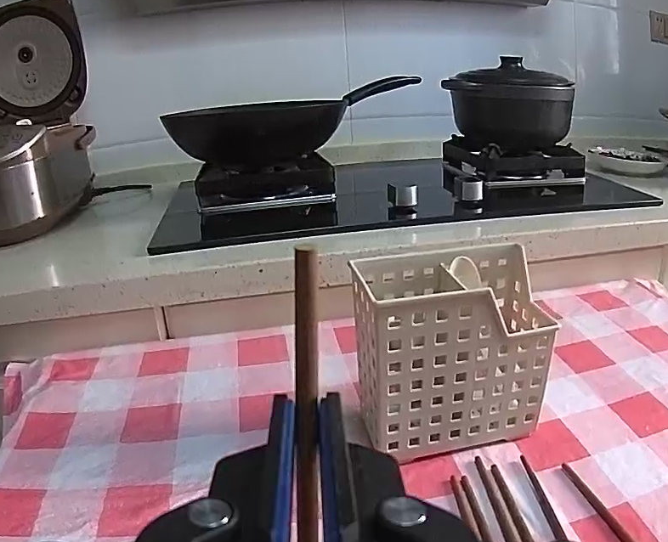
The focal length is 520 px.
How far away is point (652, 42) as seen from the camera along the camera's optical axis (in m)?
1.200

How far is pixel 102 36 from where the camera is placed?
977 millimetres

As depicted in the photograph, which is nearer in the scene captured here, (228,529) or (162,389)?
(228,529)

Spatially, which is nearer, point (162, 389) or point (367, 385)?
point (367, 385)

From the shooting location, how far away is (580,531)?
310 mm

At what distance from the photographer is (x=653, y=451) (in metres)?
0.372

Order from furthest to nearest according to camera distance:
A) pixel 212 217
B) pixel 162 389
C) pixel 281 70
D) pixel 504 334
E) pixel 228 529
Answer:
pixel 281 70 → pixel 212 217 → pixel 162 389 → pixel 504 334 → pixel 228 529

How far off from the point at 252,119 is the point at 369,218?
8.53 inches

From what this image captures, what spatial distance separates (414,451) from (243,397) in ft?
0.609

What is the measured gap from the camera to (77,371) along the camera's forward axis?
55.0 cm

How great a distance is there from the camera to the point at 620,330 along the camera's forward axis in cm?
56.9

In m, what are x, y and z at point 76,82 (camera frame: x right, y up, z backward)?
(-0.515, 0.385, -0.923)

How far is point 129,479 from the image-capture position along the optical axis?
15.23 inches

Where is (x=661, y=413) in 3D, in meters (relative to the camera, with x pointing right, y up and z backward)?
(0.314, -0.132, -0.417)

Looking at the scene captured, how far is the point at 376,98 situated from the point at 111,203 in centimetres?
61.7

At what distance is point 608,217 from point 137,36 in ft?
3.189

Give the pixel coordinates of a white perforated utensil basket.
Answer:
[450,370]

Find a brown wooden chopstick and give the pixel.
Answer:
[308,336]

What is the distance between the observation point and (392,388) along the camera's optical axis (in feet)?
1.226
